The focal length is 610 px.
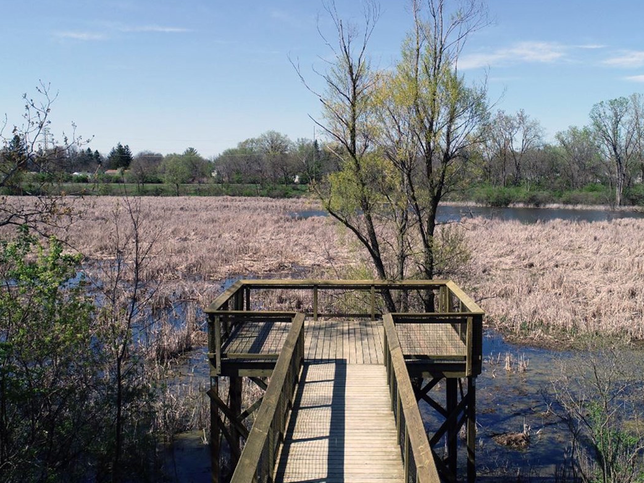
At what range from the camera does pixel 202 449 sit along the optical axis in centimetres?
1318

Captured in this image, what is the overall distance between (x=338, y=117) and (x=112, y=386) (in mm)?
10323

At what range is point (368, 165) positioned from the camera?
18585 mm

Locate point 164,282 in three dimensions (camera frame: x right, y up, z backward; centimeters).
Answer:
(-710, -185, -2781)

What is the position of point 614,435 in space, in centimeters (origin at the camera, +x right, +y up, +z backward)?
(523, -346, -1065)

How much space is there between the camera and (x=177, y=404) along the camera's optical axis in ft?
46.5

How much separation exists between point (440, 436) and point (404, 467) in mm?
5150

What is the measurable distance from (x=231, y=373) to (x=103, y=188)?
25.8 feet

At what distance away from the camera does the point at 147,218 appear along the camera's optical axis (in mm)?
45633

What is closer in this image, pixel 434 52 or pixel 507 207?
pixel 434 52

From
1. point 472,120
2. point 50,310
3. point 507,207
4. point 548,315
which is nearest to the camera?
point 50,310

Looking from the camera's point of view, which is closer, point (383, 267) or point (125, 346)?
point (125, 346)

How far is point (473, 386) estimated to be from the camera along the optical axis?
1006 centimetres

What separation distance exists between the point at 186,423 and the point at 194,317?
7.60 metres

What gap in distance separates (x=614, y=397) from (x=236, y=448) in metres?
7.44

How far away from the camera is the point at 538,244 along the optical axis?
3609 centimetres

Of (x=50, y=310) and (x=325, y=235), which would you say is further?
(x=325, y=235)

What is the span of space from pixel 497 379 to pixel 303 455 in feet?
37.2

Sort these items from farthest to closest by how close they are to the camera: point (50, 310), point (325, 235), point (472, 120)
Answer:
1. point (325, 235)
2. point (472, 120)
3. point (50, 310)

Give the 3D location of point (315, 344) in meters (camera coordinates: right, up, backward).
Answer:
(-0.12, -1.90, -11.22)

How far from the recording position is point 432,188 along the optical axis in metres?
18.7

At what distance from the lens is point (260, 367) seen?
32.0 ft

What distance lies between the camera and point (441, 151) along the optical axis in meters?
18.6
